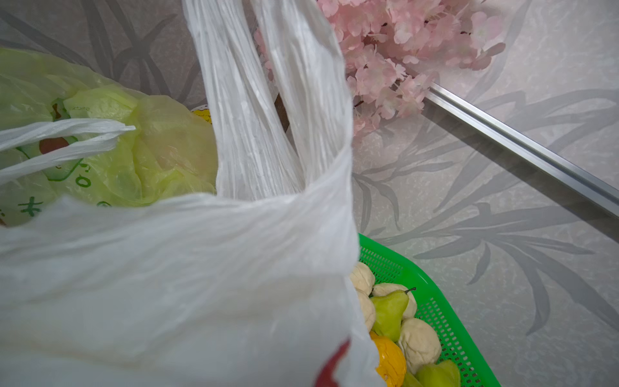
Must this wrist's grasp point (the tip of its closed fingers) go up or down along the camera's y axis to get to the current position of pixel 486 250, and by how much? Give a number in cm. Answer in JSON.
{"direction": "down", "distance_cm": 6.2}

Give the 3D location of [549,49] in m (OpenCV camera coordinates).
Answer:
(0.438, -0.241, 0.385)

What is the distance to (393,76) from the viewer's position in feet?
1.023

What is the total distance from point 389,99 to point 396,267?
1.116ft

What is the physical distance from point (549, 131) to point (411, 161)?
0.231 metres

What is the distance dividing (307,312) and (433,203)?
19.42 inches

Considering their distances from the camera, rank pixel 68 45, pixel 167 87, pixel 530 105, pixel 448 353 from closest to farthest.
1. pixel 448 353
2. pixel 530 105
3. pixel 68 45
4. pixel 167 87

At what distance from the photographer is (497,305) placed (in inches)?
18.43

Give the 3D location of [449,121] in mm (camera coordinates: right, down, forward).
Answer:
(323, -150, 477)

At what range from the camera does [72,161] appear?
27.4 centimetres

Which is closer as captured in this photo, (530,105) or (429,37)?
(429,37)

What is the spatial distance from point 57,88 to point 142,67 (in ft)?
1.074

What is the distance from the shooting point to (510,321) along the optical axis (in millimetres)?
458

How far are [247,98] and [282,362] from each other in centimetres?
12.7

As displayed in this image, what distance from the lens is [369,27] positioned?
346 millimetres

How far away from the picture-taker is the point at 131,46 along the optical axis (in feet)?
1.671

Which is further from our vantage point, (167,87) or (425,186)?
(167,87)

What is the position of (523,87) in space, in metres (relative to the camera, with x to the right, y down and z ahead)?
(0.417, -0.189, 0.409)

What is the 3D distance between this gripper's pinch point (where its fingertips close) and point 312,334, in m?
0.031

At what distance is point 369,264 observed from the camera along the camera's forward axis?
48.5cm

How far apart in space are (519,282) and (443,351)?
0.223 meters

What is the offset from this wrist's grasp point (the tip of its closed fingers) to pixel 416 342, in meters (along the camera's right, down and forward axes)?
(0.191, 0.181, 0.270)

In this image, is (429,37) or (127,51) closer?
(429,37)

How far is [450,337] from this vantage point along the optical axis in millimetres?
392

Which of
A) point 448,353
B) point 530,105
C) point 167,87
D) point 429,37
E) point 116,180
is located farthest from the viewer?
point 167,87

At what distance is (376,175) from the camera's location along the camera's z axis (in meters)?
0.572

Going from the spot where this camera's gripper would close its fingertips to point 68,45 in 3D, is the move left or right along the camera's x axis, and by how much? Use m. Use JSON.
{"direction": "left", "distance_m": 0.475}
